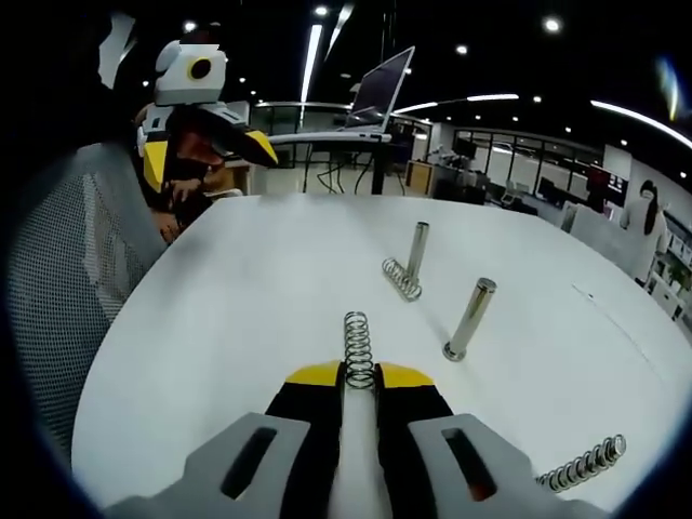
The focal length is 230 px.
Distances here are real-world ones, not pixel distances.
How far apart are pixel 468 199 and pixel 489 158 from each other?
5.648ft

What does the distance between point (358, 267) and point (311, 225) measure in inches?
5.14

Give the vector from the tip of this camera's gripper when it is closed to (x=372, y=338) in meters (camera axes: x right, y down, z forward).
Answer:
(0.008, -0.012, 0.023)

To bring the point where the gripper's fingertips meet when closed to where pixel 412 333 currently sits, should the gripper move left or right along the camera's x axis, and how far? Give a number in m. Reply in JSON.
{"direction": "right", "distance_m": 0.038}

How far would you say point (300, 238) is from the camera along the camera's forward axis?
0.283 metres

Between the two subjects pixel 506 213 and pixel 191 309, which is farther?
pixel 506 213

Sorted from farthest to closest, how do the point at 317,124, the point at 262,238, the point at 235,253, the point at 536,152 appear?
the point at 317,124 > the point at 536,152 > the point at 262,238 > the point at 235,253

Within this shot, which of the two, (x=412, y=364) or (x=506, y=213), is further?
(x=506, y=213)

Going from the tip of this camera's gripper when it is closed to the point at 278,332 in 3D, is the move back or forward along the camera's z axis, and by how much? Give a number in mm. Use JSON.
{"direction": "forward", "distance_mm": 19}

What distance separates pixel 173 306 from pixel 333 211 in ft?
1.012

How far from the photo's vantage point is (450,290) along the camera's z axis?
0.685ft

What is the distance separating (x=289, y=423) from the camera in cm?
5.5

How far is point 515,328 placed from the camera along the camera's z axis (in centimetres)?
16.2

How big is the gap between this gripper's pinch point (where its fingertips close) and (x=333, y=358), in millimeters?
18

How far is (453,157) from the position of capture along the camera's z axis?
461.5cm

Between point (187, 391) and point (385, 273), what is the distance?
0.198 meters

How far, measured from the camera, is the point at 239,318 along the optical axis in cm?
15.0

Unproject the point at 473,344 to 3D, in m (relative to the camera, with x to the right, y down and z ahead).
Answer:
(0.088, 0.059, 0.147)

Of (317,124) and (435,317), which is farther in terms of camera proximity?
(317,124)

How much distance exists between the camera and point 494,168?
4899mm

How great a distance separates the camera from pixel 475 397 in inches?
4.21

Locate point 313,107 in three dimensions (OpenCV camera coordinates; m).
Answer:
(-1.143, -4.328, 5.174)

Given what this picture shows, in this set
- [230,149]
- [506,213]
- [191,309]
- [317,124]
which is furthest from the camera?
[317,124]

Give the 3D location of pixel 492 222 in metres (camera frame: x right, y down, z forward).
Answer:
(0.346, -0.106, 0.495)

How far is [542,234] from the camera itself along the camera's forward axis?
19.72 inches

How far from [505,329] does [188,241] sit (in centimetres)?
37.7

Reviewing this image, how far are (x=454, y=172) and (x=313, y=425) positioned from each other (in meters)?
5.516
